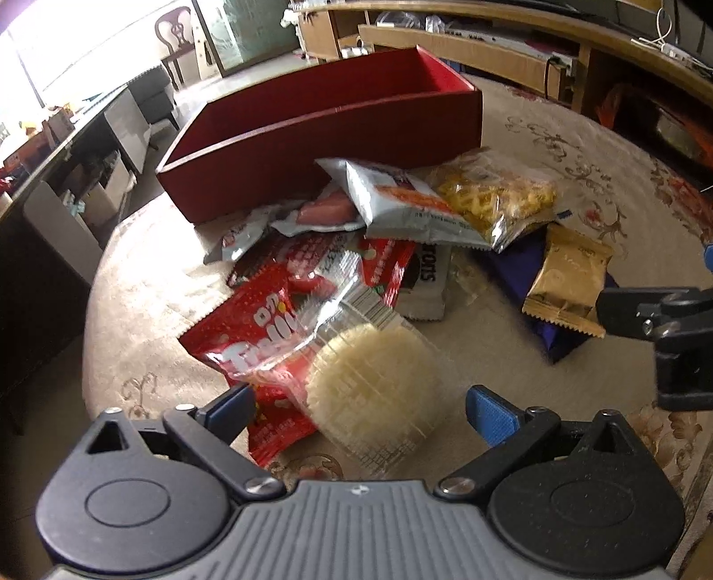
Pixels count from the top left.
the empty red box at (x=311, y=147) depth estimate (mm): 233
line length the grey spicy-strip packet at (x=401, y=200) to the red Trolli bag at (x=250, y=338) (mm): 109
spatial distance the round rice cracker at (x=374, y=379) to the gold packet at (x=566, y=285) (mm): 119
